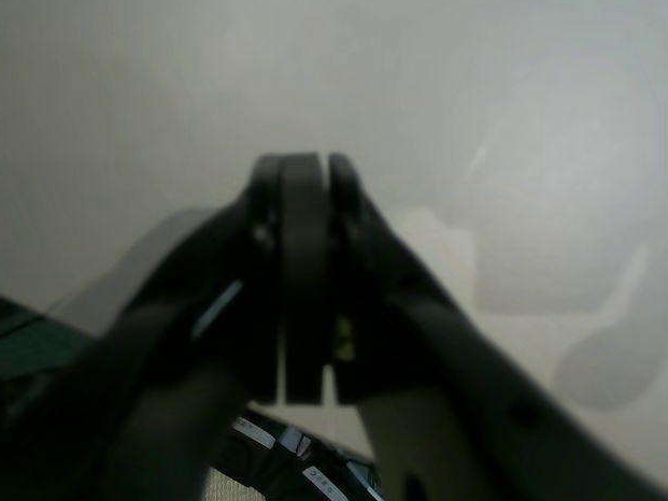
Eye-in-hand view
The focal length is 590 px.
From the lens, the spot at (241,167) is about 15.4 centimeters away.
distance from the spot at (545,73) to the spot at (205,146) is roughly 9.2 centimeters
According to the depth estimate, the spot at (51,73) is 15.5 centimeters from the camera.
